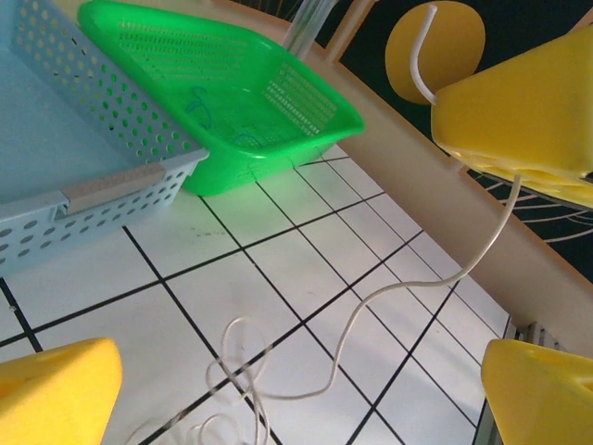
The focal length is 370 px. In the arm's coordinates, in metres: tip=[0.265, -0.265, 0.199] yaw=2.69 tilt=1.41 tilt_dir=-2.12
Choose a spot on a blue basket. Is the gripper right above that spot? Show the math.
Blue basket: pixel (95, 157)
Where the gripper would land: below the picture
Offset right in the picture ≈ -0.132 m
Offset up in the picture ≈ 0.276 m
Picture right, in the arm's axes = (cos(yaw), sin(yaw)) = (cos(2.69), sin(2.69)) = (-0.900, 0.436)
Picture up, in the arm's axes = (-sin(yaw), cos(yaw)) = (-0.436, -0.900)
Move = offset right × picture right + offset up × picture up = -0.132 × (-0.900, 0.436) + 0.276 × (-0.436, -0.900) = (-0.002, -0.306) m
Target = tip + move = (0.265, -0.265) + (-0.002, -0.306) = (0.263, -0.571) m
Distance to move = √((-0.002)² + (-0.306)²) = 0.306 m
Lined up (within 0.02 m)? 0.306 ≥ 0.02, so no
